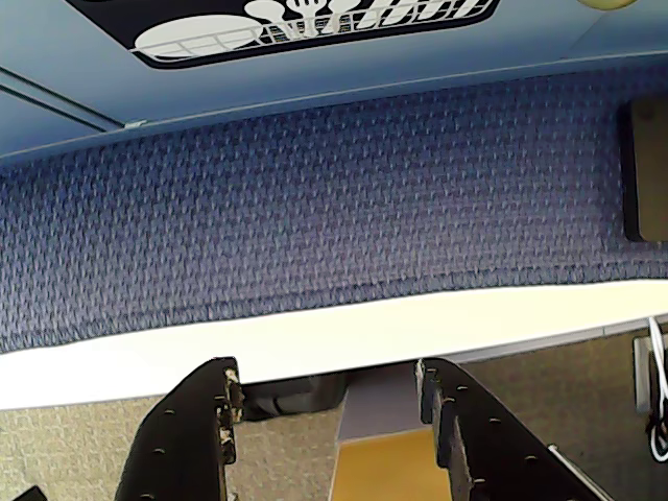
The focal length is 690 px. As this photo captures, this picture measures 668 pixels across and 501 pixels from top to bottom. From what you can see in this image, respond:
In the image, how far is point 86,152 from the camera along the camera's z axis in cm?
36.6
